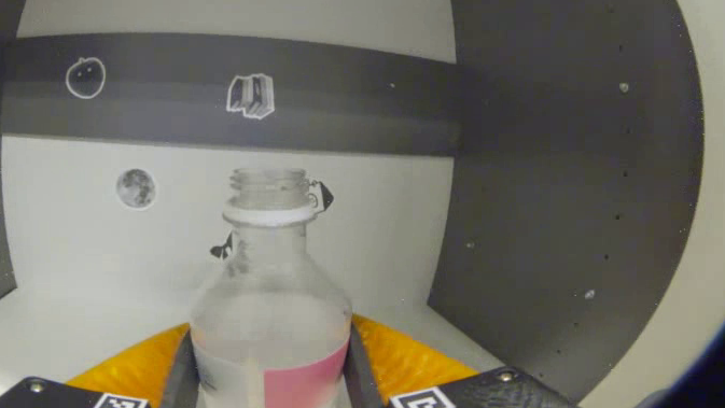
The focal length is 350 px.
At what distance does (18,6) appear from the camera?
0.530 feet

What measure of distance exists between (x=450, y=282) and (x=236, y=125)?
311mm

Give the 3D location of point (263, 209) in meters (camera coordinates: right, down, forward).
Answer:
(-0.030, 0.002, 0.104)

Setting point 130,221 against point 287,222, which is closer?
point 287,222

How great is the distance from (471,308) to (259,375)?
0.30 metres

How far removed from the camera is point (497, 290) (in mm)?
322

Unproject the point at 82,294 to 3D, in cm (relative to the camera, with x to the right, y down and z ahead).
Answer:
(-28.9, 13.2, 27.5)

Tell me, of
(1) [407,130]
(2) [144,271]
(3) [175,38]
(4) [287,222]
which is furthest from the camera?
(1) [407,130]

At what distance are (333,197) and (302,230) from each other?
0.770ft

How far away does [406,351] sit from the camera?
12.2 centimetres

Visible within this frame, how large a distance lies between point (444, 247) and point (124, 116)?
1.273ft

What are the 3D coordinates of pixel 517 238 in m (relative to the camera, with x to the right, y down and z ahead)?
(0.149, 0.041, 0.303)

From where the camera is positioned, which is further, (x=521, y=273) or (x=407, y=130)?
(x=407, y=130)

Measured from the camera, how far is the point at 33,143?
0.22 meters

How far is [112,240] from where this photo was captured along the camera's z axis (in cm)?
27.6

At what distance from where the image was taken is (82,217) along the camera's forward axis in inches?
10.14

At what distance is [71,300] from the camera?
10.67 inches

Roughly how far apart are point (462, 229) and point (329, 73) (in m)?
0.24

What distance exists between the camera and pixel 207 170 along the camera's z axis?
0.29m

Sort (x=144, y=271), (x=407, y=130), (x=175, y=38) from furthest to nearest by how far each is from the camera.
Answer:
(x=407, y=130) → (x=144, y=271) → (x=175, y=38)

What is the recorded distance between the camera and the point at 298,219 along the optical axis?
11.0 centimetres

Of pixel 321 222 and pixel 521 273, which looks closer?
pixel 521 273

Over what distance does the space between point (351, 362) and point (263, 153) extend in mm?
245
